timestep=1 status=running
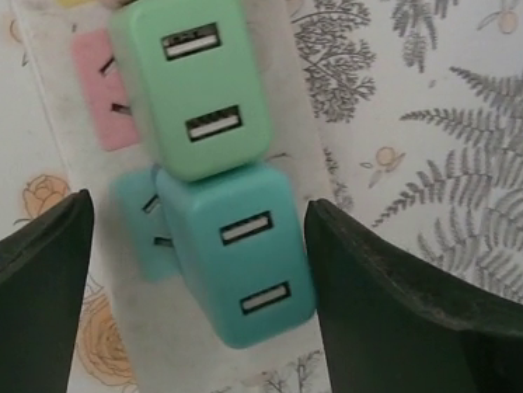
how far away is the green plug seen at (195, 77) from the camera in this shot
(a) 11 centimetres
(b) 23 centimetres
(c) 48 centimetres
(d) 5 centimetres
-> (a) 11 centimetres
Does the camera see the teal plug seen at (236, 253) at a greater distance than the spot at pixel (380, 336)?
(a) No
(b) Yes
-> (b) Yes
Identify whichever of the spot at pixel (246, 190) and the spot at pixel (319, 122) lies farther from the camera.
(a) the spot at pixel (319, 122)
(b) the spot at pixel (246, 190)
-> (a) the spot at pixel (319, 122)
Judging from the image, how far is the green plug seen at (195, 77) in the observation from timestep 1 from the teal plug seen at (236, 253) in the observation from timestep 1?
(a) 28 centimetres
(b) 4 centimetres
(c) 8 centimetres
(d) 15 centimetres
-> (b) 4 centimetres
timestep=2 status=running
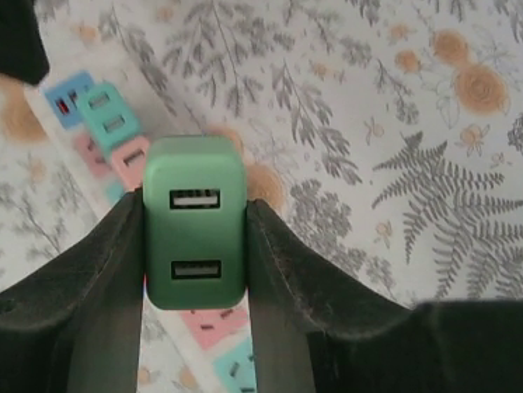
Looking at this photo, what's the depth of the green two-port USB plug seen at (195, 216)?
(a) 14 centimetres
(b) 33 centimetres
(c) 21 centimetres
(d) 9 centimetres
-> (a) 14 centimetres
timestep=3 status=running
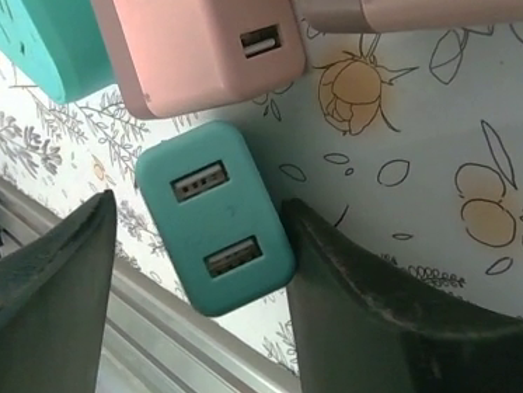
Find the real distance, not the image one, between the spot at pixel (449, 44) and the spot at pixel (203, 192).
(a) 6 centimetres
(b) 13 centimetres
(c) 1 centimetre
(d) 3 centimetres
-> (a) 6 centimetres
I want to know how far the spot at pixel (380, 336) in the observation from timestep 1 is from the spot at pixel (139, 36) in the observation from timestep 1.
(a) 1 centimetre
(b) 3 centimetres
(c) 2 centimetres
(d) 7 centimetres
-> (d) 7 centimetres
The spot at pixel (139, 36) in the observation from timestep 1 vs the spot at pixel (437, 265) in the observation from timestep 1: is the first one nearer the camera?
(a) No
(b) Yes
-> (b) Yes
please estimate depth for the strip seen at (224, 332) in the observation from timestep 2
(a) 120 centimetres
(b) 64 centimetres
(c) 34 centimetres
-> (c) 34 centimetres
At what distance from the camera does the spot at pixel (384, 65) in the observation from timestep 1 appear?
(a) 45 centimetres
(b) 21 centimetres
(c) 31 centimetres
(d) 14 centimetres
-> (b) 21 centimetres
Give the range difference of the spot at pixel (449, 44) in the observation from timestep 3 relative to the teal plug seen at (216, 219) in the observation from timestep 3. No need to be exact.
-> -3 centimetres
